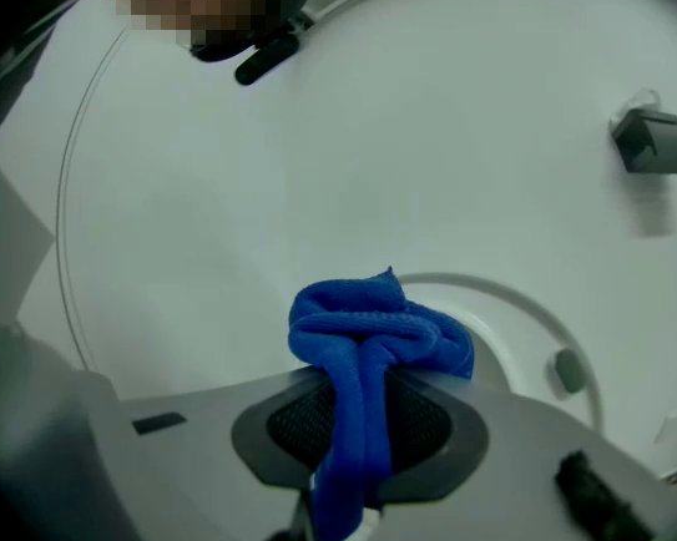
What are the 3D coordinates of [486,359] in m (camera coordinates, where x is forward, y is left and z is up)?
(0.122, -0.124, -0.077)

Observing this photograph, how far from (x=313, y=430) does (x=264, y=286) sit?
2.119 feet

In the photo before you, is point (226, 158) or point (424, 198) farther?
point (226, 158)

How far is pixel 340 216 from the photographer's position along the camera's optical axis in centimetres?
57.1

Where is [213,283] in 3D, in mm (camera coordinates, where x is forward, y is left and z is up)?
(531, 382, -39)

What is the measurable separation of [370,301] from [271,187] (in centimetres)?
76.1

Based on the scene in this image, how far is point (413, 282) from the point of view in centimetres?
18.3

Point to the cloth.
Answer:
(372, 340)

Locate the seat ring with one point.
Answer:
(521, 315)

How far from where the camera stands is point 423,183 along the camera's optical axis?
1.338ft

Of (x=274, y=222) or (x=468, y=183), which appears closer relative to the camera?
(x=468, y=183)

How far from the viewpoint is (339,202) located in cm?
57.3

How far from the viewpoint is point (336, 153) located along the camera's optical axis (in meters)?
0.583

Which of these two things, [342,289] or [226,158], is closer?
[342,289]

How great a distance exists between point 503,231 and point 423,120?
36.0cm

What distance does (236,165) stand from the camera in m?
0.594

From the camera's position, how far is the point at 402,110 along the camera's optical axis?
428 mm

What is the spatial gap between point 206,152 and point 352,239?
56.1 centimetres

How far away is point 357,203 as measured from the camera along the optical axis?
1.741 ft
